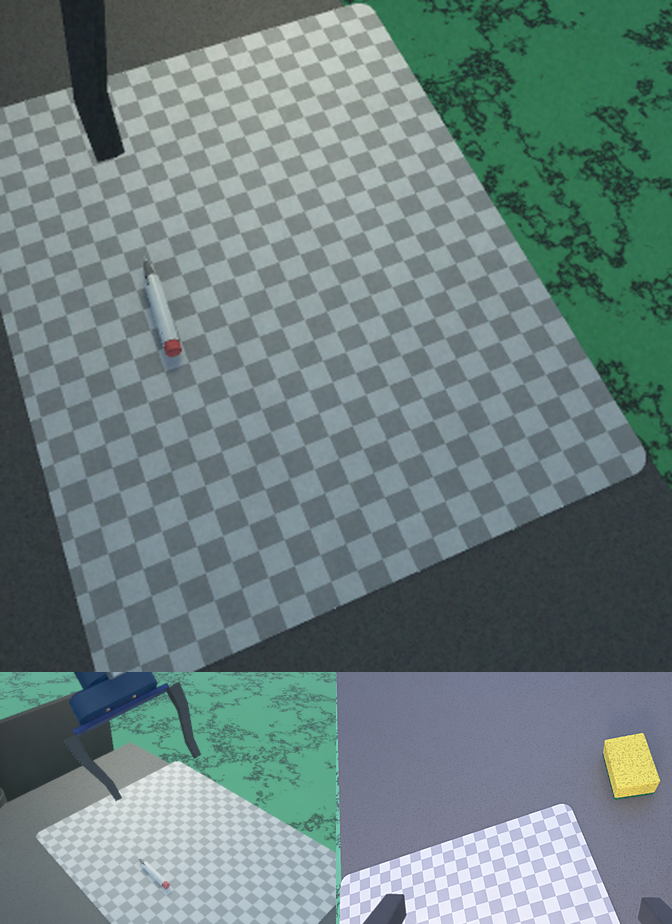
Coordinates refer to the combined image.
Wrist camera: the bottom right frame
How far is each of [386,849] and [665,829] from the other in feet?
1.445

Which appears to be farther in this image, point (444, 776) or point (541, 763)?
point (444, 776)

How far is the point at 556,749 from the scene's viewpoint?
0.495 meters

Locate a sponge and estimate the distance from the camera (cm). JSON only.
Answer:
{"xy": [630, 766], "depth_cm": 40.7}

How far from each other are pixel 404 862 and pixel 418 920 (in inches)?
3.89

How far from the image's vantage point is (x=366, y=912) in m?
0.437

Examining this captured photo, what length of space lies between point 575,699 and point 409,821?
37.8cm

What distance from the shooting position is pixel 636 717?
0.486 metres

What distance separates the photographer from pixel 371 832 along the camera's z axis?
50.5 cm

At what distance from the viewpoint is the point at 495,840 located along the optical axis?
0.443 metres

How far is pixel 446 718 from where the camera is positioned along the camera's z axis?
59.0 cm

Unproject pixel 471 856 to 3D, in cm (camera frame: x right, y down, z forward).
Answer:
(-5.1, 9.2, 44.0)

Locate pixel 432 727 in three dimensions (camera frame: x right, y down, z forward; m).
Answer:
(-0.149, -0.147, 0.588)

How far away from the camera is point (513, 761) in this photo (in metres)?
0.504

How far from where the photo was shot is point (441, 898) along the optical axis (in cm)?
42.1

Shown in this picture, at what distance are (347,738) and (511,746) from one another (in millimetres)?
385
